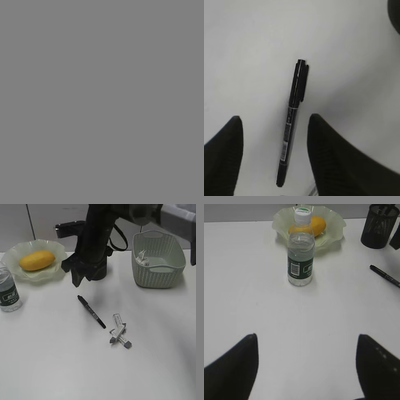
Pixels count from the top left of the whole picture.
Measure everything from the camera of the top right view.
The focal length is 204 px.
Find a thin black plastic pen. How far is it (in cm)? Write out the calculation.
Pixel: (292, 121)
Edges: (280, 187), (303, 59)
Apparent span = √((303 - 280)² + (187 - 59)²) = 130 px
Real span ≈ 13.9 cm
Depth = focal length × real span / apparent span = 204 × 13.9 / 130 = 21.8 cm
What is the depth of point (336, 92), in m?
0.21
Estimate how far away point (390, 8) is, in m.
0.19
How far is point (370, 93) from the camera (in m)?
0.20
